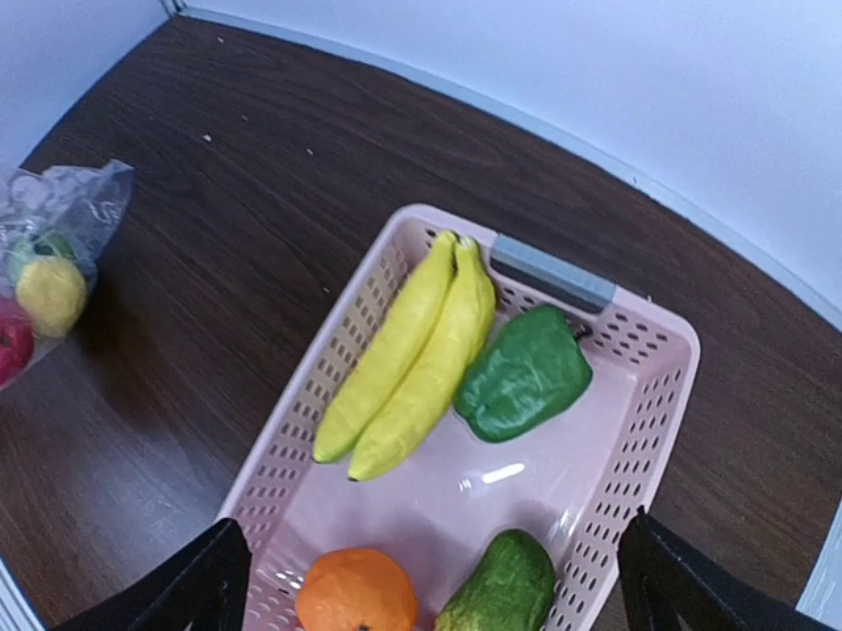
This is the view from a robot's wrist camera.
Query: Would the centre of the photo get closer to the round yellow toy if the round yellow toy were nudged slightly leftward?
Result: No.
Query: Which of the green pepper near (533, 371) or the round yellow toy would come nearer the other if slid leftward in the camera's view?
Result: The green pepper.
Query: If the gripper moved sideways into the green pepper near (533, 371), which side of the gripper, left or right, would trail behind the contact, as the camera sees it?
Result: Left.
